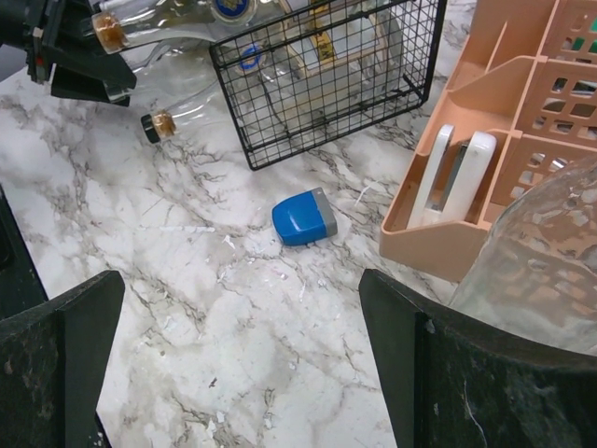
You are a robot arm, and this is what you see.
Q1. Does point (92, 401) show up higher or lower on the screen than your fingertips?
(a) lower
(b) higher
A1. (a)

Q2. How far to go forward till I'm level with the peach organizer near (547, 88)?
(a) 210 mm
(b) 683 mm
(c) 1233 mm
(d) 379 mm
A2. (a)

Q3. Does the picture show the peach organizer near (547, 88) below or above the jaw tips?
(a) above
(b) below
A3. (a)

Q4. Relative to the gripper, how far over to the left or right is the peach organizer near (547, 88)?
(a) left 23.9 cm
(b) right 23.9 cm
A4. (b)

